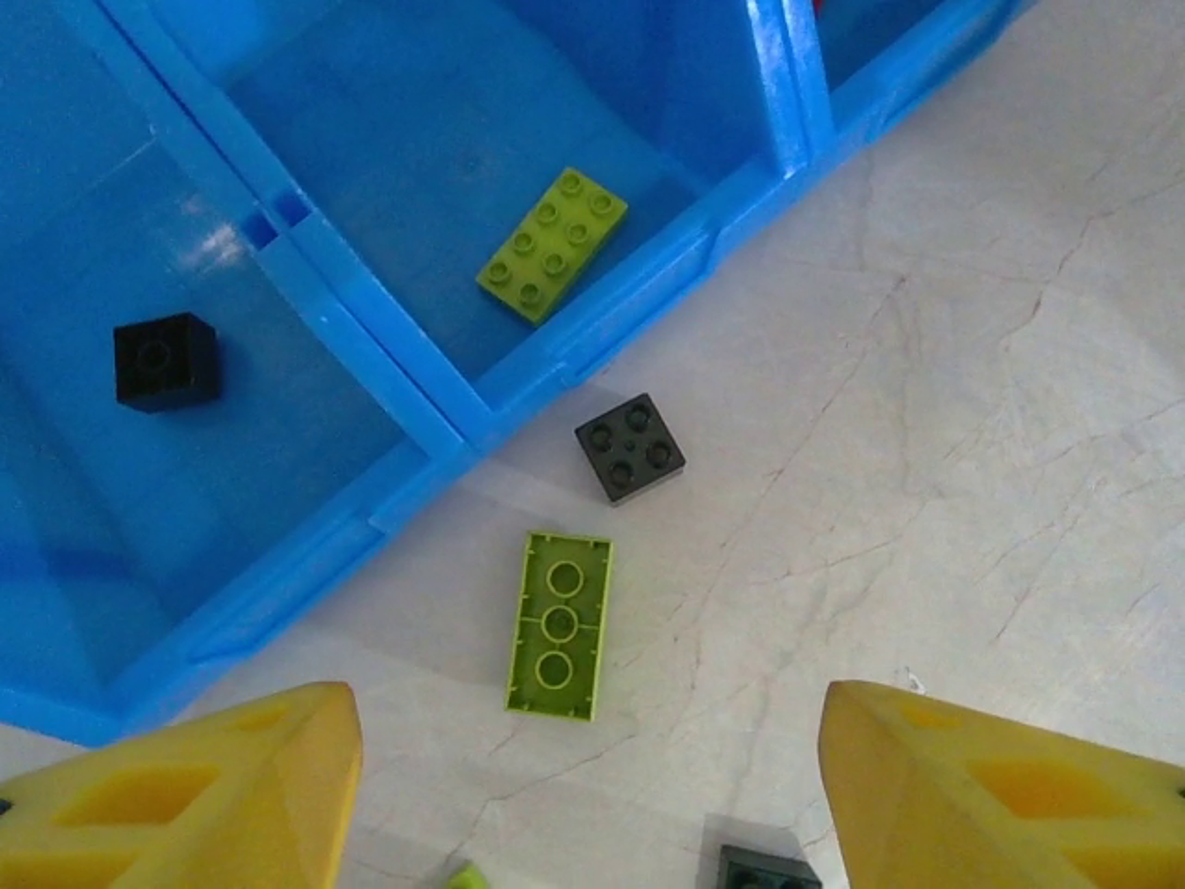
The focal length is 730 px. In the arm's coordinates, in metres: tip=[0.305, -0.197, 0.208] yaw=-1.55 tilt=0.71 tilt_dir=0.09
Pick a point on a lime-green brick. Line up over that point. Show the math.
Lime-green brick: pixel (560, 625)
Spot straight below the gripper: (615, 665)
Gap right in the image ≈ -0.019 m
Gap up in the image ≈ 0.014 m
Image right, in the arm's axes = (cos(yaw), sin(yaw)) = (cos(-1.55), sin(-1.55)) = (0.021, -1.000)
Image up, in the arm's axes = (-sin(yaw), cos(yaw)) = (1.000, 0.021)
Move = gap right * image right + gap up * image up = -0.019 * (0.021, -1.000) + 0.014 * (1.000, 0.021) = (0.014, 0.019) m
Goal = tip + move = (0.305, -0.197) + (0.014, 0.019) = (0.319, -0.178) m
Length of the move = sqrt(0.014^2 + 0.019^2) = 0.024 m
Lined up before moving (within 0.02 m)? 0.024 >= 0.02, so no
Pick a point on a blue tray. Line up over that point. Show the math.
Blue tray: pixel (465, 417)
Spot straight below the gripper: (615, 665)
Gap right in the image ≈ -0.044 m
Gap up in the image ≈ 0.078 m
Image right, in the arm's axes = (cos(yaw), sin(yaw)) = (cos(-1.55), sin(-1.55)) = (0.021, -1.000)
Image up, in the arm's axes = (-sin(yaw), cos(yaw)) = (1.000, 0.021)
Move = gap right * image right + gap up * image up = -0.044 * (0.021, -1.000) + 0.078 * (1.000, 0.021) = (0.077, 0.046) m
Goal = tip + move = (0.305, -0.197) + (0.077, 0.046) = (0.382, -0.151) m
Length of the move = sqrt(0.077^2 + 0.046^2) = 0.090 m
Lined up before moving (within 0.02 m)? 0.090 >= 0.02, so no
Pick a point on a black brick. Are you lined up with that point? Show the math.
Black brick: pixel (630, 449)
Spot straight below the gripper: (615, 665)
Gap right in the image ≈ 0.008 m
Gap up in the image ≈ 0.078 m
Image right, in the arm's axes = (cos(yaw), sin(yaw)) = (cos(-1.55), sin(-1.55)) = (0.021, -1.000)
Image up, in the arm's axes = (-sin(yaw), cos(yaw)) = (1.000, 0.021)
Move = gap right * image right + gap up * image up = 0.008 * (0.021, -1.000) + 0.078 * (1.000, 0.021) = (0.078, -0.006) m
Goal = tip + move = (0.305, -0.197) + (0.078, -0.006) = (0.383, -0.203) m
Length of the move = sqrt(0.078^2 + (-0.006)^2) = 0.078 m
Lined up (within 0.02 m)? 0.078 >= 0.02, so no
